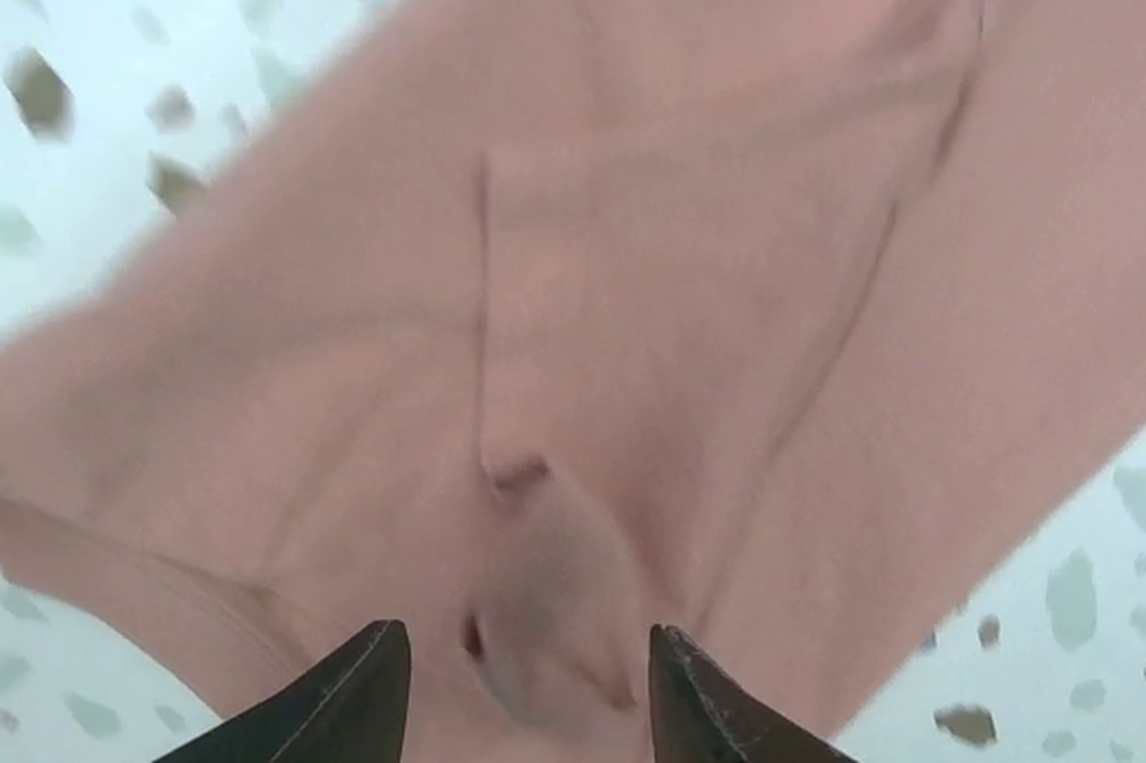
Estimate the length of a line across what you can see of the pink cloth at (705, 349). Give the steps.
Physical size ~ 21.3 cm
Edges: (382, 31), (959, 598)
Size in pixels = sqrt((959 - 382)**2 + (598 - 31)**2) = 809 px
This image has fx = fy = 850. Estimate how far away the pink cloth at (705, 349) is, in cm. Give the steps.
Depth = focal length * physical size / size in pixels = 850 * 21.3 / 809 = 22.4 cm
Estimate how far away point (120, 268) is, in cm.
20.2
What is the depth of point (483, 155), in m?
0.206
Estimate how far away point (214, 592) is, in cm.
22.9
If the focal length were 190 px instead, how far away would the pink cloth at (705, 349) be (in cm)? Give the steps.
Depth = focal length * physical size / size in pixels = 190 * 21.3 / 809 = 5.0 cm
